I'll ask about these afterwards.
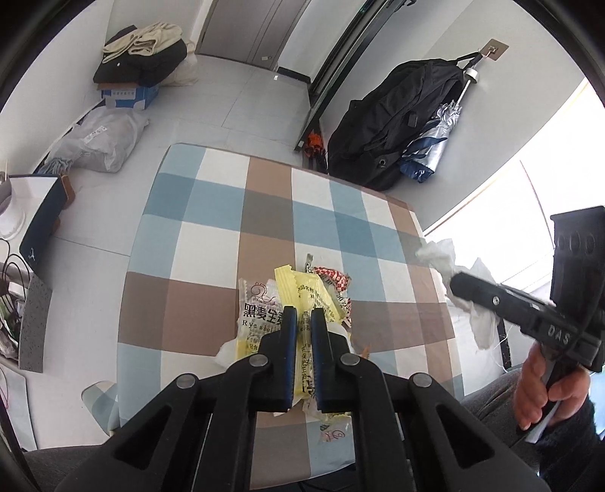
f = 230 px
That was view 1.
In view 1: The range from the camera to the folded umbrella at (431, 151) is 0.416m.
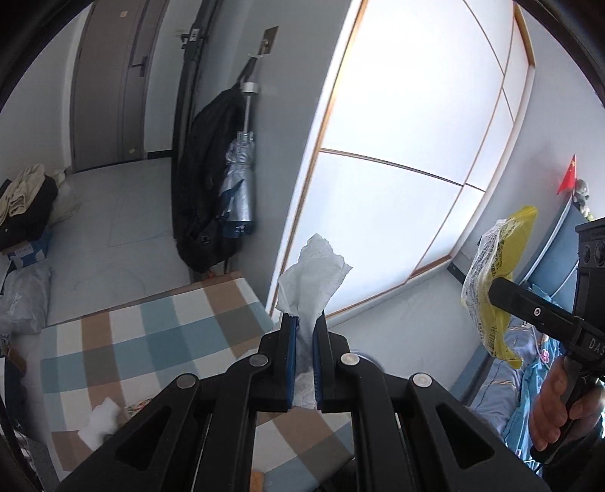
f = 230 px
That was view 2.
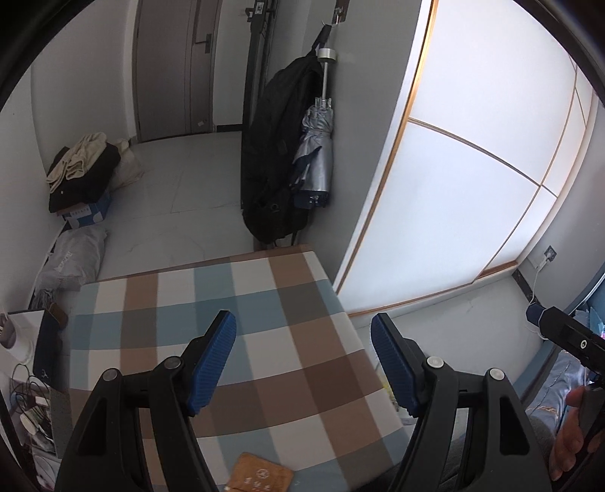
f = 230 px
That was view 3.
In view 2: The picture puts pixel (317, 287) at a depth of 0.116m.
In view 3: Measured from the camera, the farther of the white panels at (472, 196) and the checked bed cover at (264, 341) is the white panels.
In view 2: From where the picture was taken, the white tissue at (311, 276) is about 0.120m away.
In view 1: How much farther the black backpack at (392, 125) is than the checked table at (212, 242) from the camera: 0.218m.
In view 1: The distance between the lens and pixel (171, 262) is 0.192m.
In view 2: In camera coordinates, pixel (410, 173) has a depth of 0.509m.
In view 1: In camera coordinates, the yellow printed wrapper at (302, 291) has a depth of 0.137m.
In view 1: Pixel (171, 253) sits 0.196m from the camera.
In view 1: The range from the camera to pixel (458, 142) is 0.395m.
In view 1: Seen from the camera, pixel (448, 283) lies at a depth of 0.148m.
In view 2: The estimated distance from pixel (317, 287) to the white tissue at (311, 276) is 0.007m.
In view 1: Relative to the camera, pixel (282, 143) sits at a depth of 1.116m.
